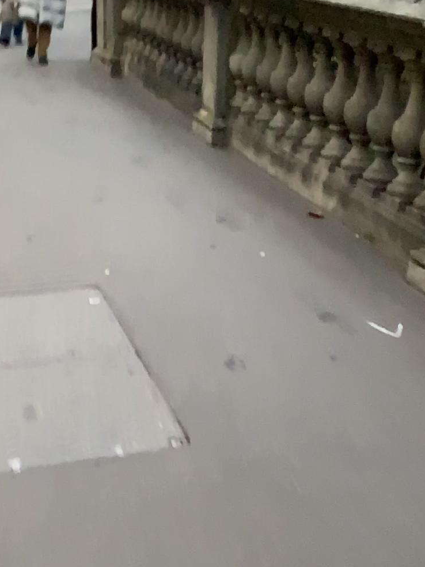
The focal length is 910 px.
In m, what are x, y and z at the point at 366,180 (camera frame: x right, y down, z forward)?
(0.78, -0.52, 4.67)

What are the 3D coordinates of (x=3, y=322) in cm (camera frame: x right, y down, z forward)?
(-79, 15, 347)

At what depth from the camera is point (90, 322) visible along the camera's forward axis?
11.4 feet

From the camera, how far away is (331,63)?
496 cm

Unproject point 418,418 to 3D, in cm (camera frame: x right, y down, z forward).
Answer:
(64, 42, 281)

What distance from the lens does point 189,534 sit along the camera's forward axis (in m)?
2.23

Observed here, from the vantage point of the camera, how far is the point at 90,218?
183 inches

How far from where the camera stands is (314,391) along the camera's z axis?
117 inches

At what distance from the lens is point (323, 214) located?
4.80m

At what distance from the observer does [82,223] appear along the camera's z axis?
180 inches

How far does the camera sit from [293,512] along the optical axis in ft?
7.64

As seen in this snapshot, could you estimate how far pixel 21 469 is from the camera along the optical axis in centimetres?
250
